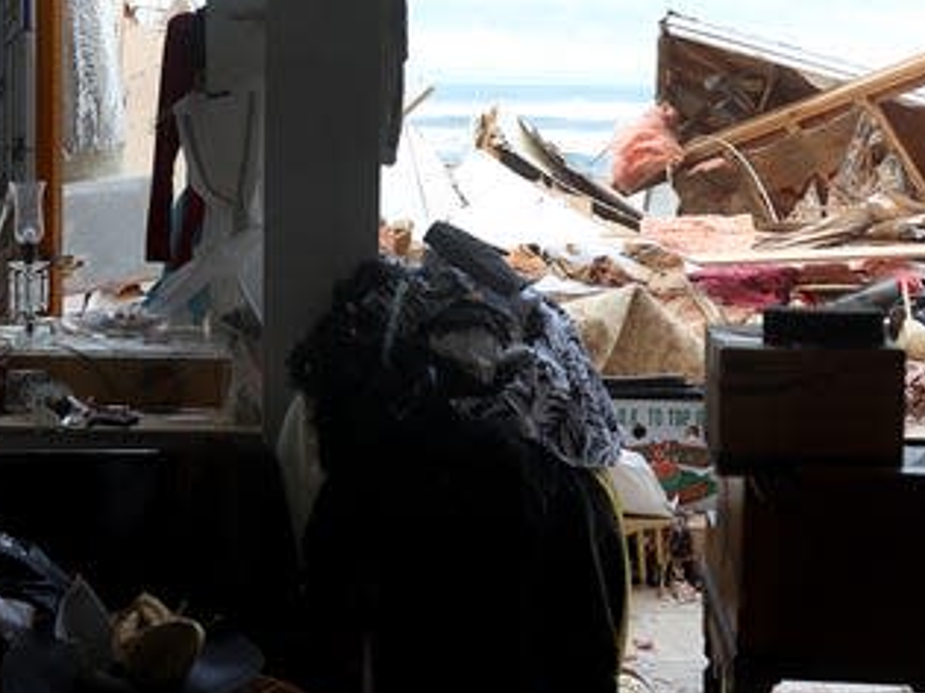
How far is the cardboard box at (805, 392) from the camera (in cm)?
284.0
